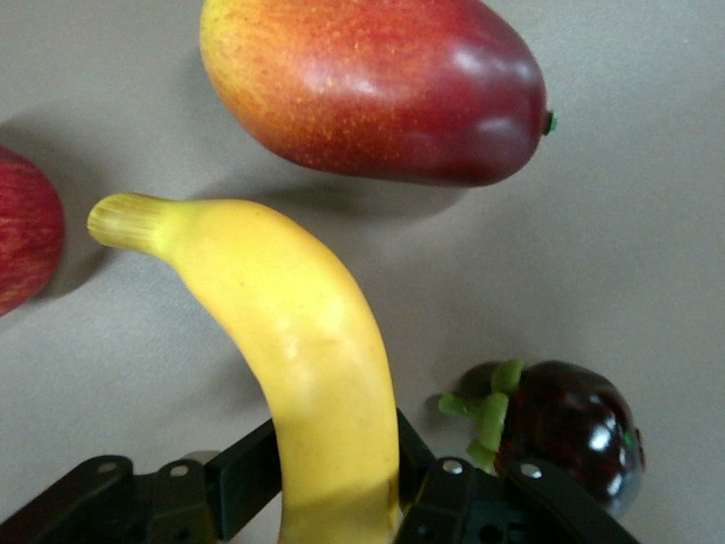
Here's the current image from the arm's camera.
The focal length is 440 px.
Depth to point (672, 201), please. 19.9 cm.
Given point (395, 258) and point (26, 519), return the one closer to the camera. Point (26, 519).
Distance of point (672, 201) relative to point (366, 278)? 14.5 cm.
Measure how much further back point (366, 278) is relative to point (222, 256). 7.4 cm.
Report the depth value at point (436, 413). 20.2 cm.
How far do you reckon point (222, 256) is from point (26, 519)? 7.0 cm.
